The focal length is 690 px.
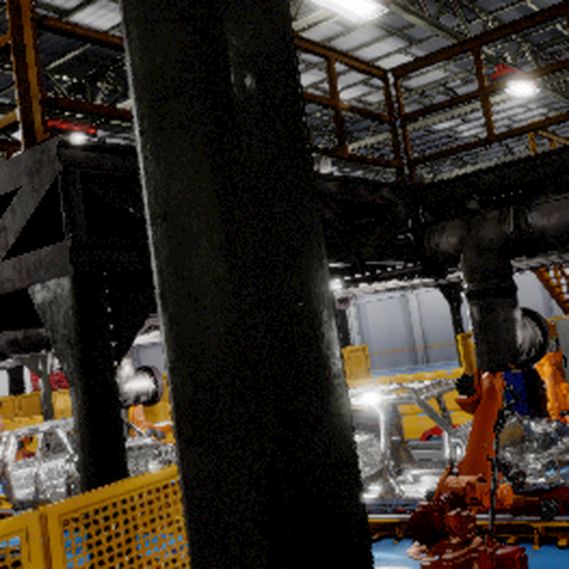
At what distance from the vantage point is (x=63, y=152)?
4.26 meters

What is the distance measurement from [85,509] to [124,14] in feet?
8.08

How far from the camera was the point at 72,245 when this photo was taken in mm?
4181

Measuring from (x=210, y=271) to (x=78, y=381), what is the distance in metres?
2.22

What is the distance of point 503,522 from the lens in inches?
322

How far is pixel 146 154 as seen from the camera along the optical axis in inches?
94.4

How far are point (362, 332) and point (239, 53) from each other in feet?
123

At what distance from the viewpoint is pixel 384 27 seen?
48.2ft

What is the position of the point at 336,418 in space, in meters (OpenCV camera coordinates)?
(0.19, 0.44, 2.32)

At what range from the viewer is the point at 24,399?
2957 centimetres

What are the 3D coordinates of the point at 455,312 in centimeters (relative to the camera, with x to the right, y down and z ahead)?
(401, 64, 1563)

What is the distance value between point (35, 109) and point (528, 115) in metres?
22.0

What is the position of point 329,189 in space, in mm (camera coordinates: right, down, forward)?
(434, -845, 6077)

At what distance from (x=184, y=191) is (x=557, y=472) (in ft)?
23.3

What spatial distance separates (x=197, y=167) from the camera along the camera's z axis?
224 centimetres

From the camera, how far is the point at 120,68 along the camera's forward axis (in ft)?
50.5

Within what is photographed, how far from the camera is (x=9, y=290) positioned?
15.1 ft

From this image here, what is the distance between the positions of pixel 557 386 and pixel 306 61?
9854 mm
